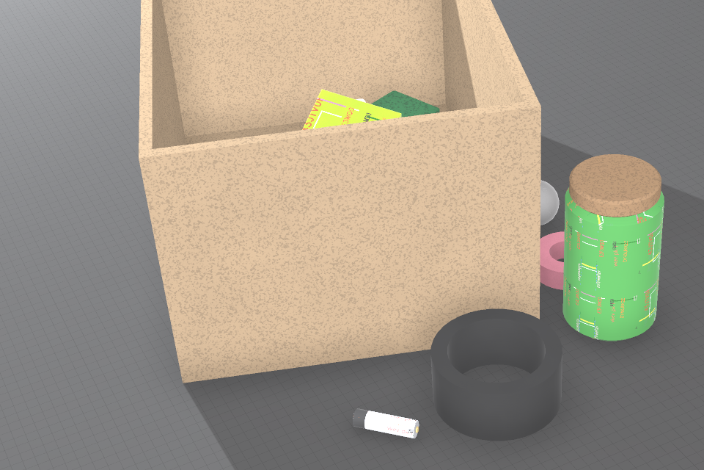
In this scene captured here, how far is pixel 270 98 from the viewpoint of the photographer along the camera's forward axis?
1.42 meters

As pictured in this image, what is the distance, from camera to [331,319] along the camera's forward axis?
1.10 m

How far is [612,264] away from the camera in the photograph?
1.07m

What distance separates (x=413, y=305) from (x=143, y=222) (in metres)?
0.34

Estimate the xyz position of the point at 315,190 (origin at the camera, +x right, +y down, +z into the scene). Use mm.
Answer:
(-27, -34, 1027)

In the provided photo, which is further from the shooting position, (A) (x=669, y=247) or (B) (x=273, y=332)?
(A) (x=669, y=247)

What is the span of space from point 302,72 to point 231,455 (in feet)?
1.63

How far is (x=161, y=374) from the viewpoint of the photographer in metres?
1.13

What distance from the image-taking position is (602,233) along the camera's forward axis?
3.458 ft

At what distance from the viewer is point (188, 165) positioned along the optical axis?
1001mm

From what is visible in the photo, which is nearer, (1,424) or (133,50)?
(1,424)

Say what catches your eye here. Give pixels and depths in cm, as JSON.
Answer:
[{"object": "jar", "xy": [612, 247], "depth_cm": 105.9}]

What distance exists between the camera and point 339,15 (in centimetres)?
137.7

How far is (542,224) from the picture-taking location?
125.0cm

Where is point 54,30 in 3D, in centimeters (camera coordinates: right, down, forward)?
(-36.7, -25.2, 167.3)

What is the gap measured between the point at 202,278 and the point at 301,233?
87mm

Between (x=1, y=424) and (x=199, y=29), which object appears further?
(x=199, y=29)

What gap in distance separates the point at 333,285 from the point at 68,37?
72.1 centimetres
